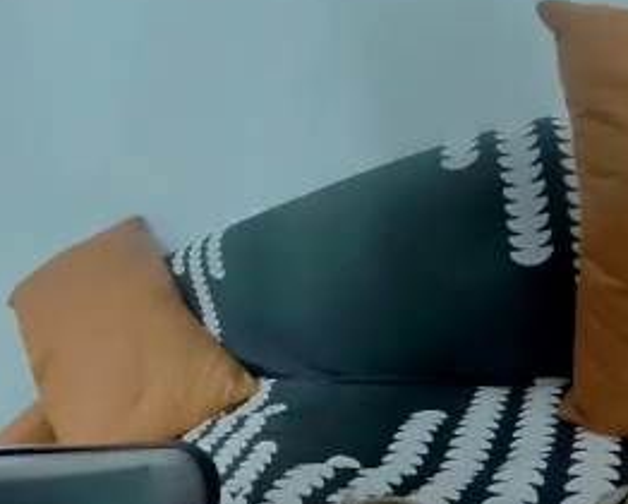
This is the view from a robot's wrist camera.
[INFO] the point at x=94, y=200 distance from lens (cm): 101
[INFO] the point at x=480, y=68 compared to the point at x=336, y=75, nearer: point at x=480, y=68
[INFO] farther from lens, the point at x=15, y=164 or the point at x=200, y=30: point at x=15, y=164
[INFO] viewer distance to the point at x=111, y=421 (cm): 65
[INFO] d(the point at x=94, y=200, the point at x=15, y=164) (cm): 67
